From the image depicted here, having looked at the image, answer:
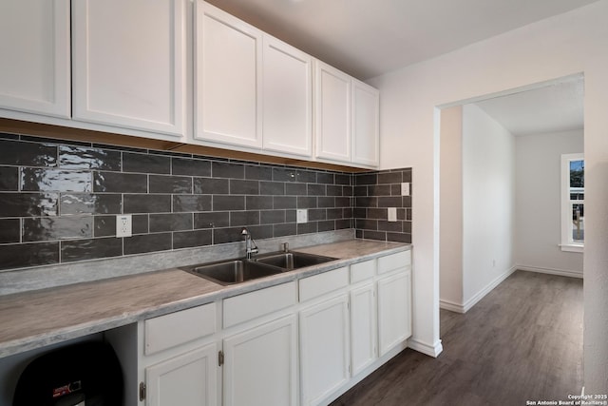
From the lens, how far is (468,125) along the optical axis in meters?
3.63

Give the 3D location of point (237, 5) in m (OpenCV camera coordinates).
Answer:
(-0.41, -1.20, 1.75)

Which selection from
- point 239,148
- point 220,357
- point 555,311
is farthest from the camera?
point 555,311

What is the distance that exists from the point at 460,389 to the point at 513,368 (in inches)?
24.4

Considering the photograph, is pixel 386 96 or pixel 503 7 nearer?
pixel 503 7

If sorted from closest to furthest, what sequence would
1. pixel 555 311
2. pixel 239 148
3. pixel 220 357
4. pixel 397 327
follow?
pixel 220 357 → pixel 239 148 → pixel 397 327 → pixel 555 311

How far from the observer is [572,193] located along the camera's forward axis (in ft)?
16.7

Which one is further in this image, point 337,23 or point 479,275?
point 479,275

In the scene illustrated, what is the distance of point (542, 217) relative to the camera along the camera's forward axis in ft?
17.4

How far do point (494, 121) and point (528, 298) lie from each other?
2627 mm

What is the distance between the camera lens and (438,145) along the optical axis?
2.49 meters

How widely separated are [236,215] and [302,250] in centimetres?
62

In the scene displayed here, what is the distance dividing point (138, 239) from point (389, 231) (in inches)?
80.8

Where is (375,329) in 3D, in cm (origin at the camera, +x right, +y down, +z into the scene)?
(54, 95, 217)

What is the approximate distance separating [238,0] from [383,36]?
1046mm

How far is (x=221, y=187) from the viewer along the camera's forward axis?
1.96 meters

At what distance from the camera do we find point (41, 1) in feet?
3.54

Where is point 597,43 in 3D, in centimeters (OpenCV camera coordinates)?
(176, -96, 173)

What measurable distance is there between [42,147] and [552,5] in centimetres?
292

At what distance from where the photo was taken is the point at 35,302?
114 centimetres

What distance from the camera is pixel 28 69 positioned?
1060mm

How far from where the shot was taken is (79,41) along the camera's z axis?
3.77 ft
